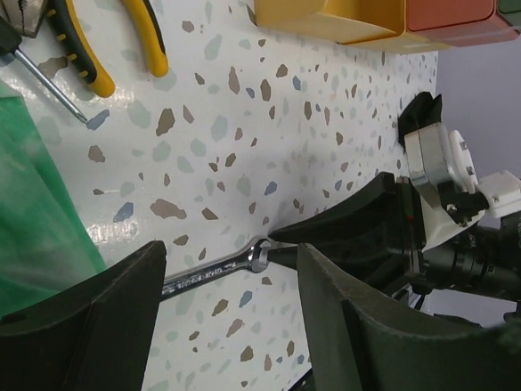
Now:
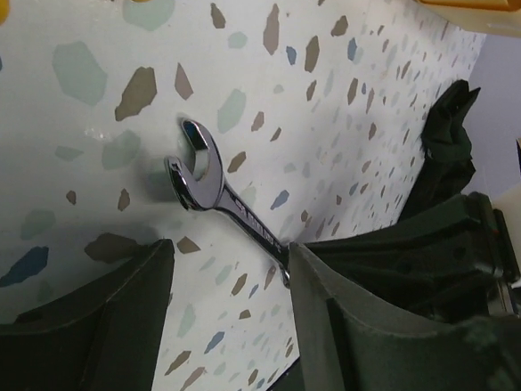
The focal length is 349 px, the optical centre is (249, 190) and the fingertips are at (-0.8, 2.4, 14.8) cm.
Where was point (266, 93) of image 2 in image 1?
[240, 116]
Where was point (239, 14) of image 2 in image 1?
[211, 75]
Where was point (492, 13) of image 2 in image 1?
[391, 39]
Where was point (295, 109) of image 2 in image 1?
[263, 125]
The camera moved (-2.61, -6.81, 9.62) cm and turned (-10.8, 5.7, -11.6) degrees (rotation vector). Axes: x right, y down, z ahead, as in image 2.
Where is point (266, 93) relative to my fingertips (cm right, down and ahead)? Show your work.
Match in image 1: (240, 116)
Lens distortion: small
Corrected for the turn = (240, 116) rotated by (10.8, -5.7, 11.6) degrees = (227, 39)
Parallax in y = 39 - 93 = -54 px
Pixels from centre = 39 - 190 = -151 px
Depth = (focal length * move down - pixels from centre * move ahead) / parallax = (349 * (-6.81) - (-151) * 9.62) / (-54) = (-2376.69 - (-1452.62)) / (-54) = -924.07 / (-54) = 17.1 cm
Right of the camera = (x - centre x) * depth / focal length = (266 - 249) * 17.1 / 349 = 0.8 cm
Down from the camera = (y - centre y) * depth / focal length = (93 - 190) * 17.1 / 349 = -4.8 cm
From the fingertips = (right, down, depth) - fingertips = (0.8, -4.8, 17.1) - (-0.8, 2.4, 14.8) = (1.6, -7.2, 2.3) cm
Would closing now pinch that exact spot? no
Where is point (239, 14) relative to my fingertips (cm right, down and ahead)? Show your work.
Match in image 1: (211, 75)
Lens distortion: small
Corrected for the turn = (211, 75) rotated by (10.8, -5.7, 11.6) degrees = (204, -15)
Parallax in x = 204 - 239 = -35 px
Pixels from centre = 204 - 249 = -45 px
Depth = (focal length * move right - pixels from centre * move ahead) / parallax = (349 * (-2.61) - (-45) * 9.62) / (-35) = (-910.89 - (-432.9)) / (-35) = -477.99 / (-35) = 13.7 cm
Right of the camera = (x - centre x) * depth / focal length = (239 - 249) * 13.7 / 349 = -0.4 cm
Down from the camera = (y - centre y) * depth / focal length = (14 - 190) * 13.7 / 349 = -6.9 cm
From the fingertips = (right, down, depth) - fingertips = (-0.4, -6.9, 13.7) - (-0.8, 2.4, 14.8) = (0.4, -9.3, -1.1) cm
Would closing now pinch that exact spot? no
